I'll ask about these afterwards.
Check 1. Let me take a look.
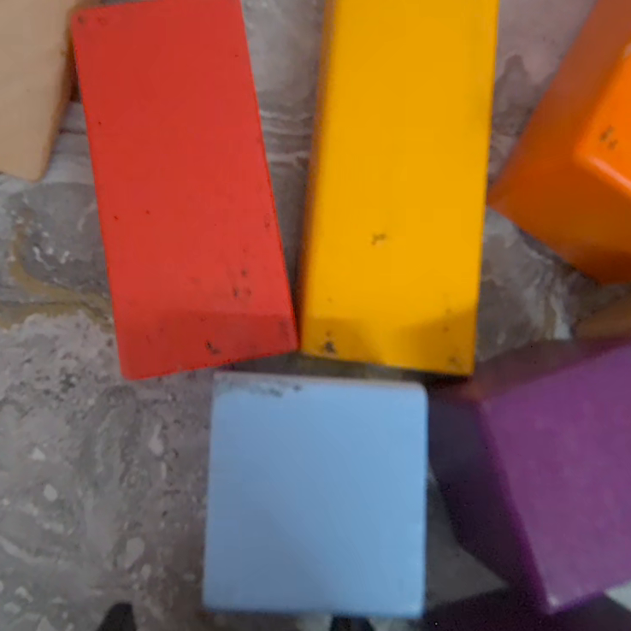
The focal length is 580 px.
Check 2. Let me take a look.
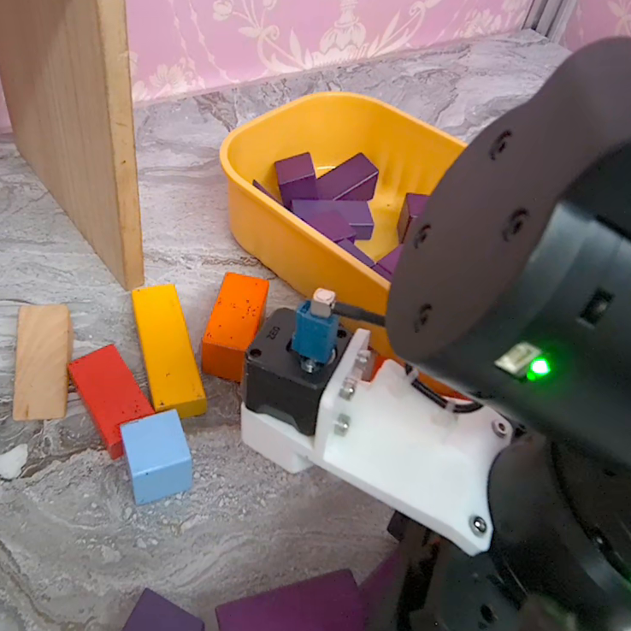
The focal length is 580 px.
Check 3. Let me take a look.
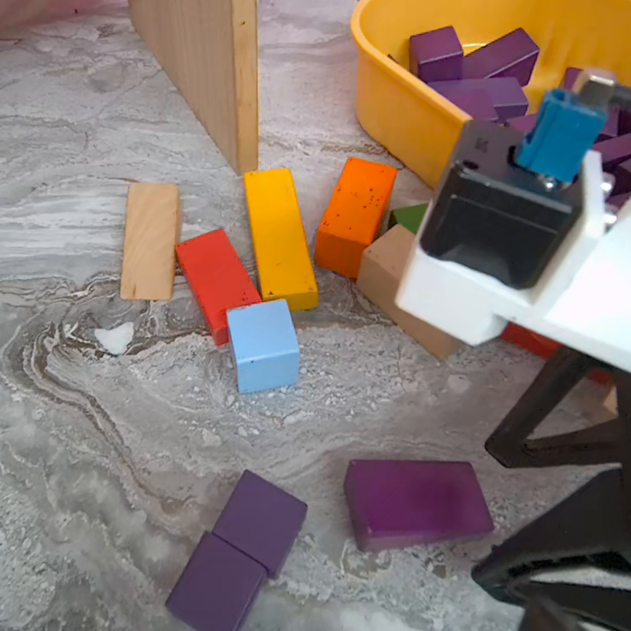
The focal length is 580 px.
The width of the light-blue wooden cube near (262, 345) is 3.0 cm.
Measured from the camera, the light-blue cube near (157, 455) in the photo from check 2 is 28.5 cm away.
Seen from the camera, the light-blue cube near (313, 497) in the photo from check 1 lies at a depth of 7.9 cm.
